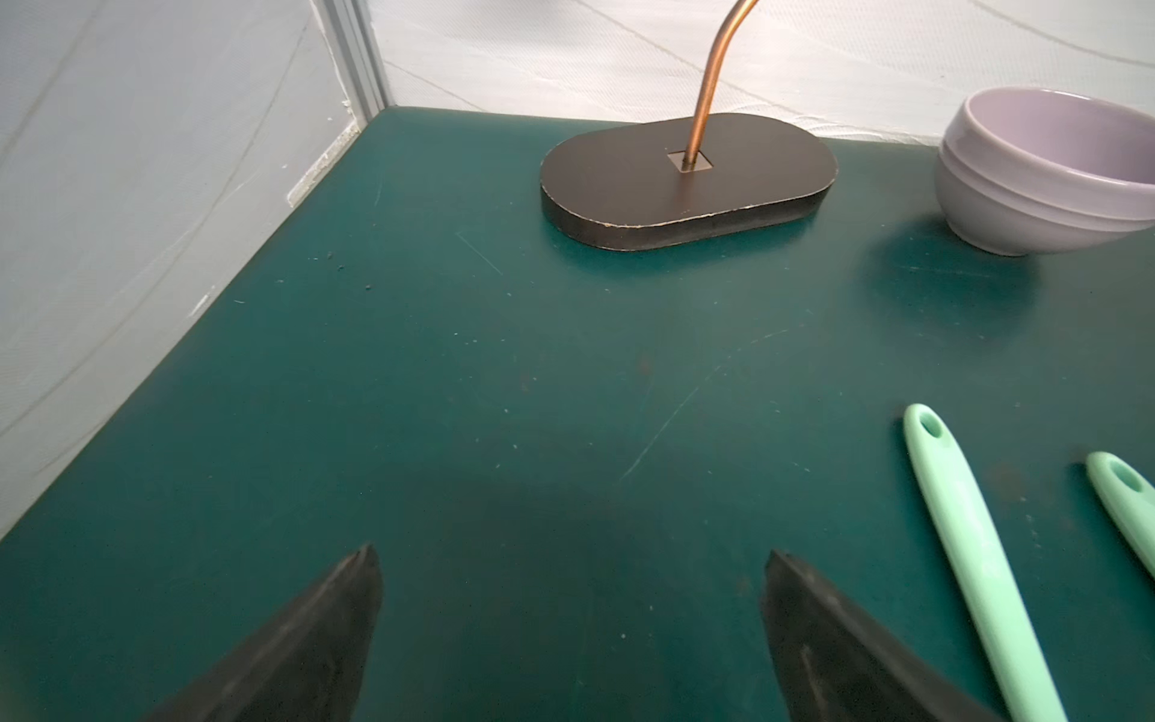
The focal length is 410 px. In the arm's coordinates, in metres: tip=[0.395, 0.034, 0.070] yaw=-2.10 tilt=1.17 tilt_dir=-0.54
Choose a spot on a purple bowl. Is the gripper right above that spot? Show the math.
Purple bowl: pixel (1044, 169)
Spot straight below the gripper: (570, 621)
Error right in the image: about 0.242 m
Error up in the image: about 0.173 m
Image right, in the arm's axes = (cos(yaw), sin(yaw)) = (cos(-2.10), sin(-2.10)) = (-0.505, -0.863)
Image up, in the arm's axes = (-sin(yaw), cos(yaw)) = (0.863, -0.505)
Move = error right * image right + error up * image up = 0.242 * (-0.505, -0.863) + 0.173 * (0.863, -0.505) = (0.027, -0.296) m
New position = tip + move = (0.395, 0.034) + (0.027, -0.296) = (0.422, -0.262) m
Length of the move = sqrt(0.027^2 + (-0.296)^2) = 0.297 m
Lined up (within 0.02 m)? 0.297 >= 0.02, so no
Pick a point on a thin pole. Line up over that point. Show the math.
Thin pole: pixel (711, 73)
Spot straight below the gripper: (570, 621)
Error right in the image: about 0.087 m
Error up in the image: about 0.253 m
Image right, in the arm's axes = (cos(yaw), sin(yaw)) = (cos(-2.10), sin(-2.10)) = (-0.505, -0.863)
Image up, in the arm's axes = (-sin(yaw), cos(yaw)) = (0.863, -0.505)
Move = error right * image right + error up * image up = 0.087 * (-0.505, -0.863) + 0.253 * (0.863, -0.505) = (0.174, -0.203) m
New position = tip + move = (0.395, 0.034) + (0.174, -0.203) = (0.569, -0.169) m
Length of the move = sqrt(0.174^2 + (-0.203)^2) = 0.267 m
Already lined up (within 0.02 m)? 0.267 >= 0.02, so no
